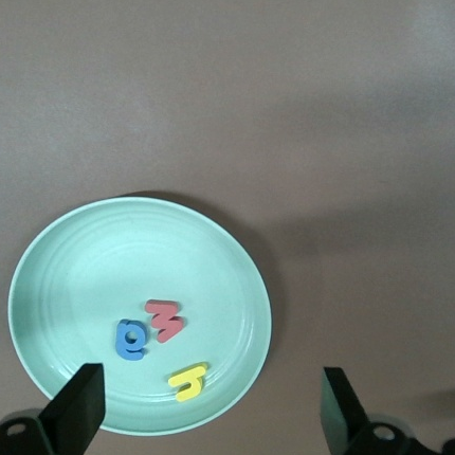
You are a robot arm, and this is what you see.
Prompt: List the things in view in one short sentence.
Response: There is a pale green plate holding a blue, a red and a yellow letter- or number-shaped piece, with two black gripper fingers at the bottom edge.

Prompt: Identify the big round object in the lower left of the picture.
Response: It is a pale green plate.

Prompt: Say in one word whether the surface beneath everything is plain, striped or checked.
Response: Plain

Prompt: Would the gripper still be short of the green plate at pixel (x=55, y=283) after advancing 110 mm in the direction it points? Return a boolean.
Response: true

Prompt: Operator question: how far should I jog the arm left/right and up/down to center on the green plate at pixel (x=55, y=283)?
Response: left: 135 mm, up: 11 mm

